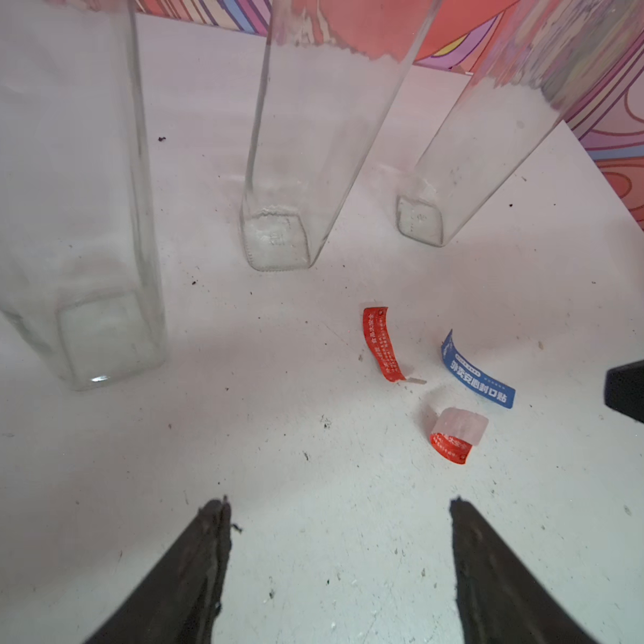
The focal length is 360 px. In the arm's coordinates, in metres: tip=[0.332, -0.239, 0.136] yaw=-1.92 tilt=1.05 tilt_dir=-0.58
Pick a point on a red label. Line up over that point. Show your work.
Red label: at (373, 318)
Where the gripper would land: (250, 533)
Error right in the picture ≈ 0.077 m
Error up in the picture ≈ 0.136 m
Picture right, in the arm's axes = (cos(yaw), sin(yaw)) = (cos(-1.92), sin(-1.92)) = (-0.342, -0.940)
Picture up, in the arm's axes = (-sin(yaw), cos(yaw)) = (0.940, -0.342)
Move = error right × picture right + error up × picture up = 0.077 × (-0.342, -0.940) + 0.136 × (0.940, -0.342) = (0.102, -0.119) m
Target = tip + move = (0.332, -0.239) + (0.102, -0.119) = (0.434, -0.358) m
Distance to move = √(0.102² + (-0.119)²) = 0.157 m
Lined up to begin with (within 0.02 m)? 0.157 ≥ 0.02, so no
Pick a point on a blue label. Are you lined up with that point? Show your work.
Blue label: at (474, 379)
Where the gripper would land: (250, 533)
Error right in the picture ≈ 0.166 m
Error up in the picture ≈ 0.102 m
Picture right, in the arm's axes = (cos(yaw), sin(yaw)) = (cos(-1.92), sin(-1.92)) = (-0.342, -0.940)
Picture up, in the arm's axes = (-sin(yaw), cos(yaw)) = (0.940, -0.342)
Move = error right × picture right + error up × picture up = 0.166 × (-0.342, -0.940) + 0.102 × (0.940, -0.342) = (0.039, -0.191) m
Target = tip + move = (0.332, -0.239) + (0.039, -0.191) = (0.371, -0.430) m
Distance to move = √(0.039² + (-0.191)²) = 0.195 m
Lined up (within 0.02 m)? 0.195 ≥ 0.02, so no
